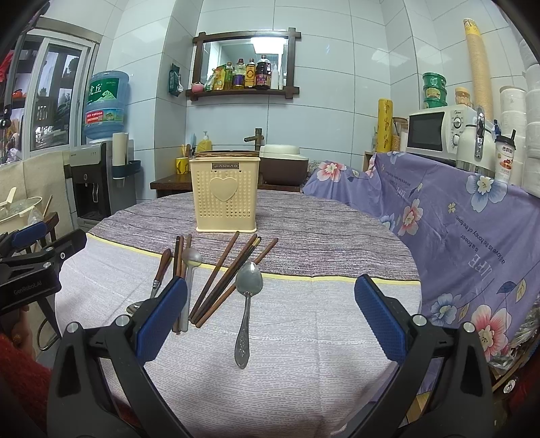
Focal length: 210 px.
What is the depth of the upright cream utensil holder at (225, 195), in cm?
44.0
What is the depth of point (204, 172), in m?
0.392
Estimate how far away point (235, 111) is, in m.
1.283
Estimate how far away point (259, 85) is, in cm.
110.7
